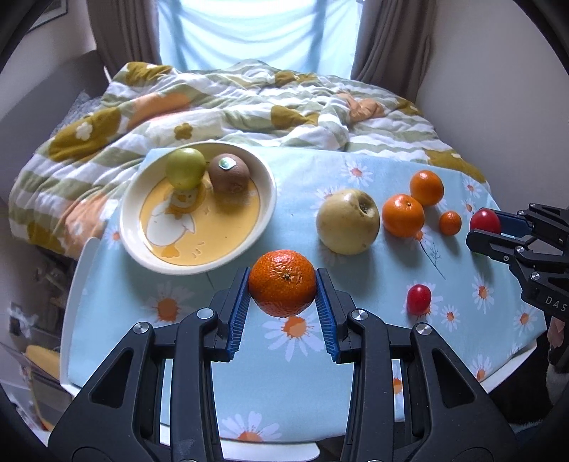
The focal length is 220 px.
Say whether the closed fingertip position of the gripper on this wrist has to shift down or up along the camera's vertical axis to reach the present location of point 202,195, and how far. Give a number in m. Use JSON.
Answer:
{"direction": "up", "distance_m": 0.064}

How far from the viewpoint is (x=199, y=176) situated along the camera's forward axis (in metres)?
0.259

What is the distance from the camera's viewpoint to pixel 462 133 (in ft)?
2.450

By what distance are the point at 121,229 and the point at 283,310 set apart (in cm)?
21.4

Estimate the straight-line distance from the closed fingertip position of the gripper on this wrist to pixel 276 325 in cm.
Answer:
9.6

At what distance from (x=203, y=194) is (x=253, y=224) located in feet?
0.277

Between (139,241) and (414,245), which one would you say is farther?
(414,245)

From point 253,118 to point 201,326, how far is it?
0.713m

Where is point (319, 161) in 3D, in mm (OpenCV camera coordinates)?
(57, -88, 335)

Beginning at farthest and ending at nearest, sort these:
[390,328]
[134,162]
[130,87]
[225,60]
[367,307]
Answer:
[225,60] → [130,87] → [134,162] → [367,307] → [390,328]

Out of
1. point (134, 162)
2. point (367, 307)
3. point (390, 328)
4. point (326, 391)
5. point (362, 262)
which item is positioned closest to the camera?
point (390, 328)

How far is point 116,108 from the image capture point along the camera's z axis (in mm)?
567

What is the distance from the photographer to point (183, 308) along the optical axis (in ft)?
0.642

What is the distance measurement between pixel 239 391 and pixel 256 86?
3.527 ft

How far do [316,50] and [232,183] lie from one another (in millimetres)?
1405

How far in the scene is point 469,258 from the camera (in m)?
0.244

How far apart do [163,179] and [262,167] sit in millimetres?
150

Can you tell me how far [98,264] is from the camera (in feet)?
0.665

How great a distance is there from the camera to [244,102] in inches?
29.00

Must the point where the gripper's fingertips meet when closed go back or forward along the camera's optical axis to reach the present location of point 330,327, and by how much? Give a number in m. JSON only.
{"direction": "back", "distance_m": 0.057}

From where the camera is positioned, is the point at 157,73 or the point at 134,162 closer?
the point at 134,162

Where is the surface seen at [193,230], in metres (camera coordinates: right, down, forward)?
(-0.105, 0.015, 0.243)

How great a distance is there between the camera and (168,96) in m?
0.656

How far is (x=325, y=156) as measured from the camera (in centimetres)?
34.5

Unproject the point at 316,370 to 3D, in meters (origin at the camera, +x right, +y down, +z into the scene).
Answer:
(0.031, 0.145, 0.169)

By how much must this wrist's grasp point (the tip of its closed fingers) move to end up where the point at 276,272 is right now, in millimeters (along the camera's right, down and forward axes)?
(-3, -9, -30)

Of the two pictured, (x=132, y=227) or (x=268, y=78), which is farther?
(x=268, y=78)
